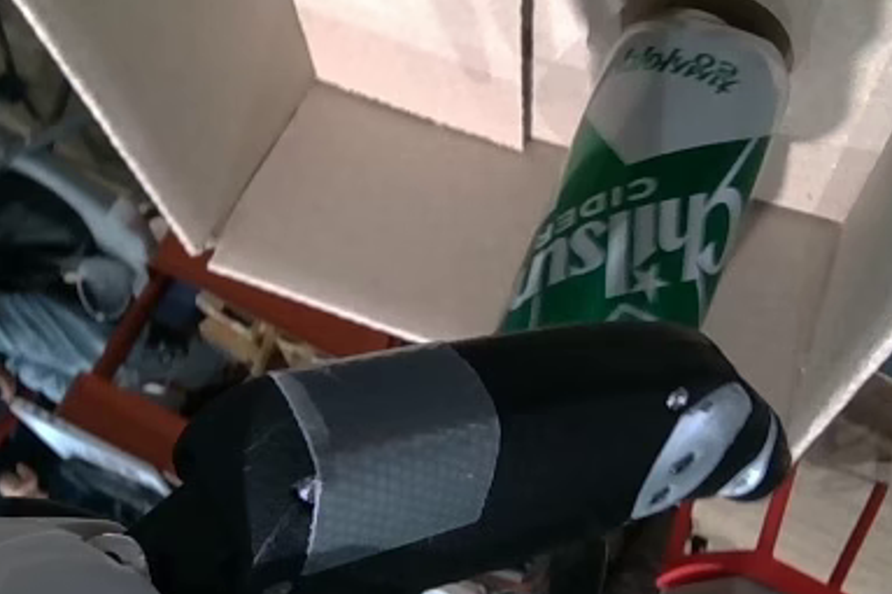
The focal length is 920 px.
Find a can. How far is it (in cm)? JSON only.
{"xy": [667, 154], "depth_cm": 21.5}
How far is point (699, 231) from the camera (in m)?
0.211
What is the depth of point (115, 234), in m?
1.570
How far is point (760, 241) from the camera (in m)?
0.311
